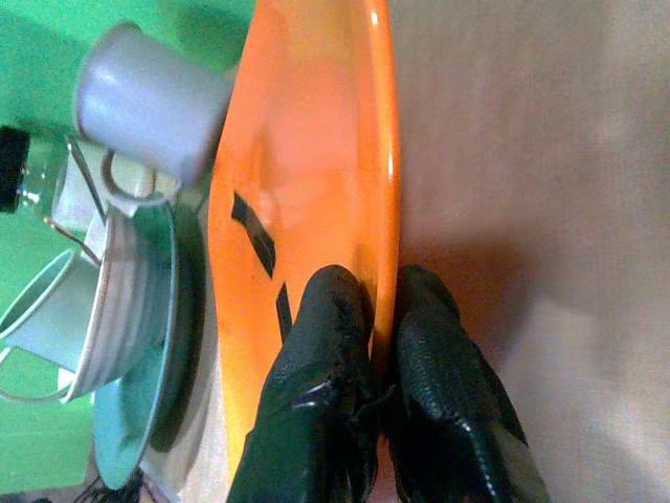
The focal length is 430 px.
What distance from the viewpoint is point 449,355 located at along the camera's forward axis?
6.4 cm

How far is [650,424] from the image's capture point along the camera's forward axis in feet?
0.282

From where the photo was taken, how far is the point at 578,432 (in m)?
0.096

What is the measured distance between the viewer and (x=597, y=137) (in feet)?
0.344

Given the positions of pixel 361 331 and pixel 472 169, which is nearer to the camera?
pixel 361 331

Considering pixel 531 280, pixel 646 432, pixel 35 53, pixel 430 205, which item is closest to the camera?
pixel 646 432

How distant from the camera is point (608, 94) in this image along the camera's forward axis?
0.345ft

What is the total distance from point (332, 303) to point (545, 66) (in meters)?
0.096

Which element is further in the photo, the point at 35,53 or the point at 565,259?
the point at 35,53

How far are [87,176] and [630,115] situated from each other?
1.009ft

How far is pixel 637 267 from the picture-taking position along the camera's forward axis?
9.3 cm

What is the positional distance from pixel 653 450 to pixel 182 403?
28.3 centimetres

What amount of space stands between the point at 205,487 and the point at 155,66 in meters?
0.242

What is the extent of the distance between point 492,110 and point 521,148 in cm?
1.8

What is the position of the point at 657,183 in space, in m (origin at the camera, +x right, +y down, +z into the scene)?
(0.071, -0.014, 0.093)

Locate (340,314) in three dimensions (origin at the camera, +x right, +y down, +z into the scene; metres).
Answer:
(0.001, 0.012, 0.073)

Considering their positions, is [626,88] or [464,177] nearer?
[626,88]

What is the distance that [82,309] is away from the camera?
31.0 cm

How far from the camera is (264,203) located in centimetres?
20.2

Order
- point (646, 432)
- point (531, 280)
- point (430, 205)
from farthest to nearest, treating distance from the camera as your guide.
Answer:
point (430, 205) > point (531, 280) > point (646, 432)

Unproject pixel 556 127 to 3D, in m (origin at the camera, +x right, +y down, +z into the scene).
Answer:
(0.059, -0.032, 0.113)

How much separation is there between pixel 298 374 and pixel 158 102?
22.1 cm

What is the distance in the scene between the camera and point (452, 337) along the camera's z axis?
0.221 feet
